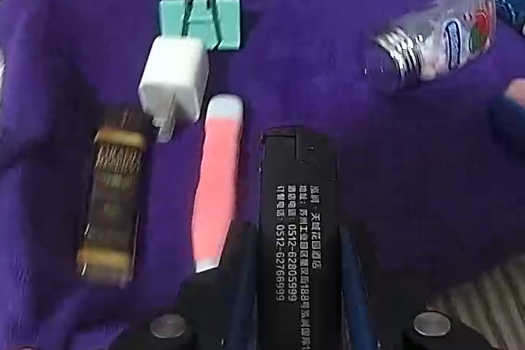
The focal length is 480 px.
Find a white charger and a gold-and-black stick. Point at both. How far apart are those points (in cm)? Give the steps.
White charger: pixel (173, 78), depth: about 20.0 cm
Gold-and-black stick: pixel (114, 195), depth: about 18.2 cm
Offset in the image plane: about 5.2 cm
Depth offset = 20.0 - 18.2 = 1.8 cm
Distance = sqrt(offset in the image plane^2 + depth offset^2) = sqrt(5.2^2 + 1.8^2) = 5.5 cm
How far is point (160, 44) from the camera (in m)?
0.210
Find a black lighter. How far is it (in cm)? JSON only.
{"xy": [299, 234], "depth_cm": 11.8}
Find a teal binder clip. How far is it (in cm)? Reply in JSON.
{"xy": [201, 20], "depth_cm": 23.6}
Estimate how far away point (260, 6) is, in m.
0.267
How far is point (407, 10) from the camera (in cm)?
27.7
